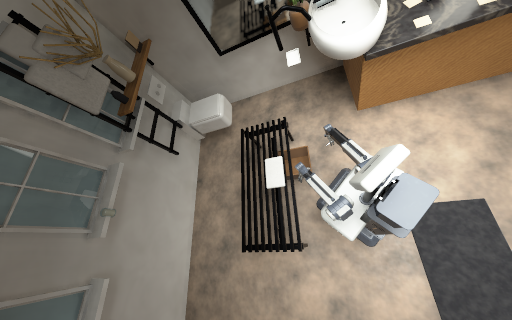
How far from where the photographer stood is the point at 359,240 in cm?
173.9

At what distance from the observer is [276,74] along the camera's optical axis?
2554 mm

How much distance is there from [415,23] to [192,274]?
10.520ft

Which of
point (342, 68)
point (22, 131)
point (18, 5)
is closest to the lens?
point (22, 131)

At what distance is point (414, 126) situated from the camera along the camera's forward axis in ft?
6.17

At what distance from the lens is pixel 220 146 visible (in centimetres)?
282.2

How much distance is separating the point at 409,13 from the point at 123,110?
2.44 m

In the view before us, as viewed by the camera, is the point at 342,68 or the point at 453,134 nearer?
the point at 453,134

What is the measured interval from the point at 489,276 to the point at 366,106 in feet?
5.50

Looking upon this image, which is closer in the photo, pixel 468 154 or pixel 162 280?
pixel 468 154

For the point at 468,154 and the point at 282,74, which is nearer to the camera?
the point at 468,154

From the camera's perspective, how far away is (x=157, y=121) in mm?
2306

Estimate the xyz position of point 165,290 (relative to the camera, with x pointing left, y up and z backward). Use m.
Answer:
(0.956, -1.379, -1.980)

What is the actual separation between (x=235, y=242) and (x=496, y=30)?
2.88m

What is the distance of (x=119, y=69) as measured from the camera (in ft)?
5.47

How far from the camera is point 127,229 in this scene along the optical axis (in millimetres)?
1746

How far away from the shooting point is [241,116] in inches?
112.65

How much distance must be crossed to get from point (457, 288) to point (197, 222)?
254.7 cm

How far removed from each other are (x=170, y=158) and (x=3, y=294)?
157.4 cm

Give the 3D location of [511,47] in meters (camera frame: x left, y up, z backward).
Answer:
(-2.021, 0.890, -1.482)

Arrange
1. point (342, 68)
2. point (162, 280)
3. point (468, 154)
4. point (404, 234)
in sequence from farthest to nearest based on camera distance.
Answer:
point (342, 68)
point (162, 280)
point (468, 154)
point (404, 234)

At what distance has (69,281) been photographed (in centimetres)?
132.3

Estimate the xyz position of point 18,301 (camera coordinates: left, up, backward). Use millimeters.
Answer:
(1347, -802, -1062)
